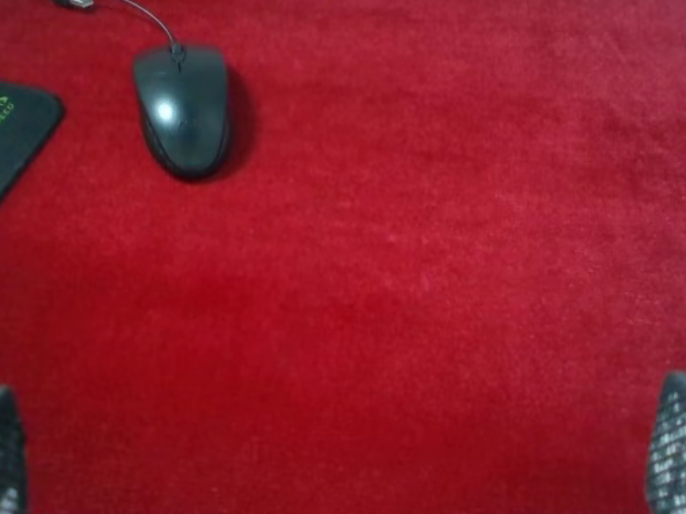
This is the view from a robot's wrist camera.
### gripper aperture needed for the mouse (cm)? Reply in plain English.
In reality, the mouse is 5.0 cm wide.

